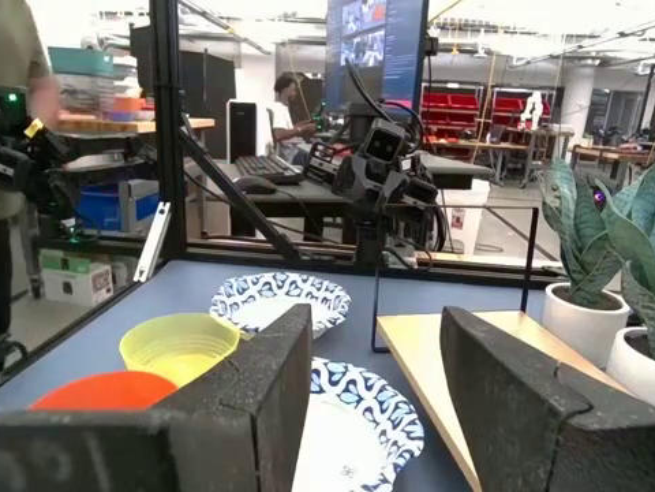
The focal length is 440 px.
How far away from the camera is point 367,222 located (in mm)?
792

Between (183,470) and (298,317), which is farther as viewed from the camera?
(298,317)

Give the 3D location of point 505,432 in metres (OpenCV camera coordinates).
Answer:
(0.030, 0.032, 0.074)

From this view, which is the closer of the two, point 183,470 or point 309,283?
point 183,470

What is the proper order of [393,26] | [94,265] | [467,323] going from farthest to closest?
[393,26]
[94,265]
[467,323]

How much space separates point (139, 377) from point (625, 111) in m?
5.62

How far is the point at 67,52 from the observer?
225.9 cm

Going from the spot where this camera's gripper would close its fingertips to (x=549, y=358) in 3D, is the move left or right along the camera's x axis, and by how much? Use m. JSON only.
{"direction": "right", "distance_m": 0.025}

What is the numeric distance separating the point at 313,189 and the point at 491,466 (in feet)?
3.94

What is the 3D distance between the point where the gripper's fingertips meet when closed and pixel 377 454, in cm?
31.9

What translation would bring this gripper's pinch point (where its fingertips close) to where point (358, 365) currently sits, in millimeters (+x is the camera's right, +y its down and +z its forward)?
(24, 123, 417)

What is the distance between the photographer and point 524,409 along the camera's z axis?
6.7cm

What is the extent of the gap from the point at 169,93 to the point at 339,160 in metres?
0.34

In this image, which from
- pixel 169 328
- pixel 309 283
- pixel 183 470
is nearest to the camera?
pixel 183 470

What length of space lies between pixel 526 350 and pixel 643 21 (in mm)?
5806

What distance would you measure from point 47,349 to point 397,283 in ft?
1.75

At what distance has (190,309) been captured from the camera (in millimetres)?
656

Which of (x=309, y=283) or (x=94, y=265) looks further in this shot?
(x=94, y=265)

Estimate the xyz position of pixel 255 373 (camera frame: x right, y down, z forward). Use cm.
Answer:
(-1.1, 2.0, 7.1)

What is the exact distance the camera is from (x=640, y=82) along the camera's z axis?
4.56 m

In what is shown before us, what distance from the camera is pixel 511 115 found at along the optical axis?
453.0cm

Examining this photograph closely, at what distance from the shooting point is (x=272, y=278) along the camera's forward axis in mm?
696

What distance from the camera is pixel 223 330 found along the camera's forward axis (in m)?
0.50

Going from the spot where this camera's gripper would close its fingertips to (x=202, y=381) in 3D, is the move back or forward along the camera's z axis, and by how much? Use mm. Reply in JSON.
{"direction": "back", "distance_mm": 41}

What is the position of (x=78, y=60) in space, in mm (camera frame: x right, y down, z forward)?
(-1278, -950, 2275)

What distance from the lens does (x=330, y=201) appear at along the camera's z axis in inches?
45.32

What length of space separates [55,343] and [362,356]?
37.8cm
